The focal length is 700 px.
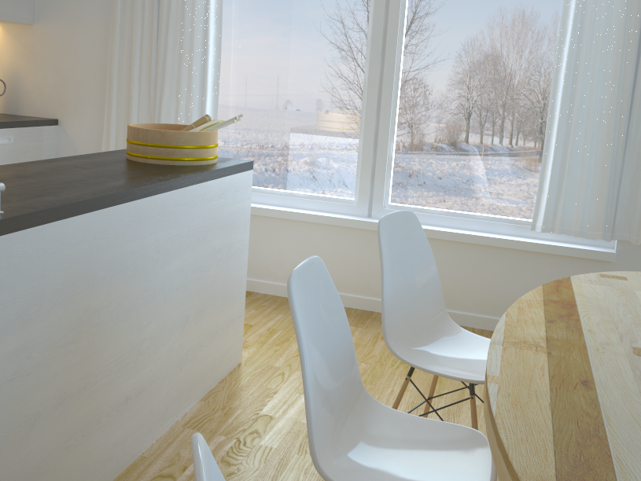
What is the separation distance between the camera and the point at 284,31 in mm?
4091

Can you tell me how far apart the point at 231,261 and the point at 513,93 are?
1869 mm

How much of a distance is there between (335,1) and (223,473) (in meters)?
2.70

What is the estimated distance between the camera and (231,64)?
13.9 ft

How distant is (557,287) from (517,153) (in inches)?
68.9

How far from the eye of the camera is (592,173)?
3573 mm

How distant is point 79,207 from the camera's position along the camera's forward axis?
6.32ft

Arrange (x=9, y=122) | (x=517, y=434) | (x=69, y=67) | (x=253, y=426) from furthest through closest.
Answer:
1. (x=69, y=67)
2. (x=9, y=122)
3. (x=253, y=426)
4. (x=517, y=434)

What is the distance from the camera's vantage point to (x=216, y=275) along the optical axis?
2.90m

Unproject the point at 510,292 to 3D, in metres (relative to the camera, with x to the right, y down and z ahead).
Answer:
(1.07, 0.29, 3.93)

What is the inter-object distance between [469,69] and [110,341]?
255cm

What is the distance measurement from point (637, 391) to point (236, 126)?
3211 millimetres

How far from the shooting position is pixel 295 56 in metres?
4.10

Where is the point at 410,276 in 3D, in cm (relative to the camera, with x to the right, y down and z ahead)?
(32, 12, 246)

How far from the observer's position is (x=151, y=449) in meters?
2.52

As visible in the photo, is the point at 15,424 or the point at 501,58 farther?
the point at 501,58

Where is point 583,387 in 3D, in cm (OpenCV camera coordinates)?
(56, 31, 150)

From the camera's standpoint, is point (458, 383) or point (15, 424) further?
point (458, 383)

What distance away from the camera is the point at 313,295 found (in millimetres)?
1713

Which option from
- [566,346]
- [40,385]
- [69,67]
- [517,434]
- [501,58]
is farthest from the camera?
[69,67]

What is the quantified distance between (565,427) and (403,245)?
46.3 inches

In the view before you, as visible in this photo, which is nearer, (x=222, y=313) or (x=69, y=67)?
(x=222, y=313)

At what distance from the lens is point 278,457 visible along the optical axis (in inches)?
100.0
